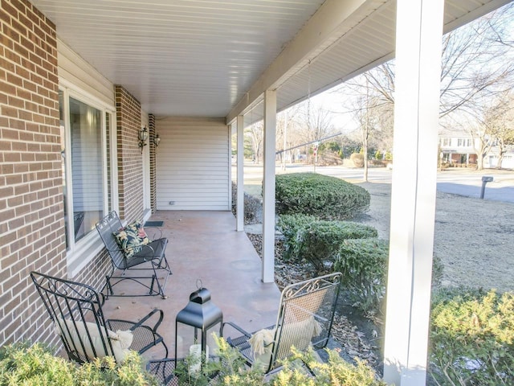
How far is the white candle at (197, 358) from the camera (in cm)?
145.5
